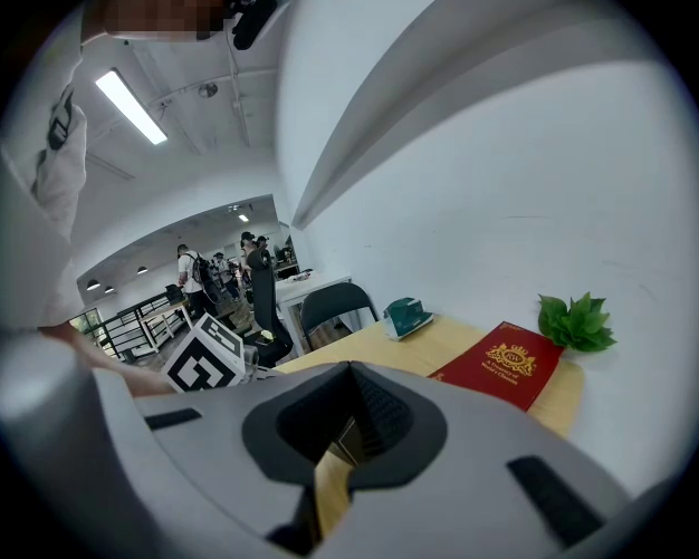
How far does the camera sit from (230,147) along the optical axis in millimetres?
2187

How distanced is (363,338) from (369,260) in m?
0.51

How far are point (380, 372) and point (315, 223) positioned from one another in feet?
6.25

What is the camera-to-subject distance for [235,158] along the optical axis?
2.26m

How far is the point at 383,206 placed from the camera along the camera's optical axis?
68.5 cm

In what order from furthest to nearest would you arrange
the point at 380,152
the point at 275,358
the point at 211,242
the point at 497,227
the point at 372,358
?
the point at 211,242
the point at 275,358
the point at 380,152
the point at 372,358
the point at 497,227

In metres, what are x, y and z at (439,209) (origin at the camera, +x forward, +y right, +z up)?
(0.449, 0.269, 0.211)

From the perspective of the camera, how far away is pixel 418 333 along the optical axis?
1.648 feet

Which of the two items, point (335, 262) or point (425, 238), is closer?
point (425, 238)

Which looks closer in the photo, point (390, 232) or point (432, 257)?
point (432, 257)

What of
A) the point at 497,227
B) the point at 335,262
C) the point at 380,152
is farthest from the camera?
the point at 335,262

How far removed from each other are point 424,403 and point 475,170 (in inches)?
19.23

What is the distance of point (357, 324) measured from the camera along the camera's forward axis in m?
1.45

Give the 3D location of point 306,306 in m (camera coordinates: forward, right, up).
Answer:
(0.975, -0.255, -0.159)

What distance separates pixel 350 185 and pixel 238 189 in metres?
2.63

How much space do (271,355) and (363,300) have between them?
76.2cm

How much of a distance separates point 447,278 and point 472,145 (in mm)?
384

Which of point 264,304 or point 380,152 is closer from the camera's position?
point 380,152

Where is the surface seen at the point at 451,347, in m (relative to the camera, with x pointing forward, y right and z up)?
(0.396, 0.276, -0.184)

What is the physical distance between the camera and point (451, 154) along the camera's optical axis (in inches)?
13.50

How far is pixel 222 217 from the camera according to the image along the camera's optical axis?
3.64 m

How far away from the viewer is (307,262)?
9.772 feet

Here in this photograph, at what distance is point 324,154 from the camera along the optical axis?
2.299 feet
